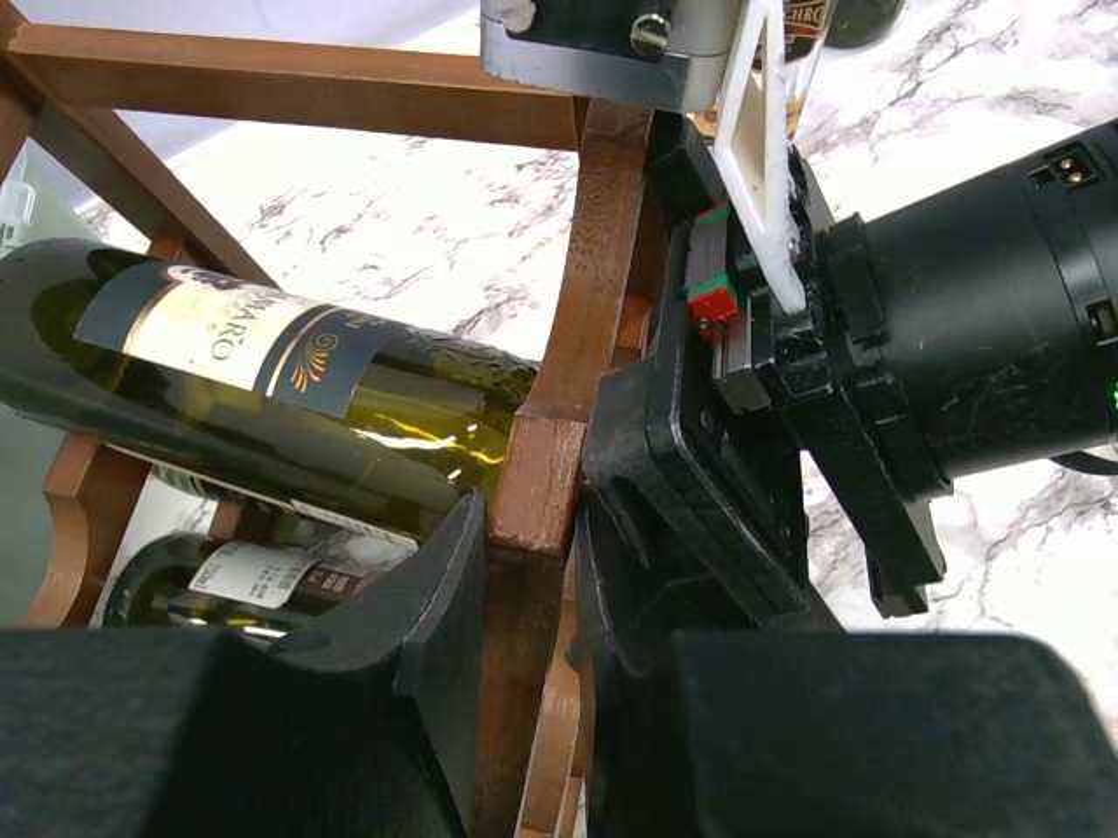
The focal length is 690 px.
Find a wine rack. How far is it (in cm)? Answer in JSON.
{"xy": [63, 79], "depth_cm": 21.3}
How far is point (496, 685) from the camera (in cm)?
13.6
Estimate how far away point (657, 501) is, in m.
0.106
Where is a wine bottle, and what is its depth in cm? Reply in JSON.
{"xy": [355, 419], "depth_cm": 19.9}
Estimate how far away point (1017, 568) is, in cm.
36.0
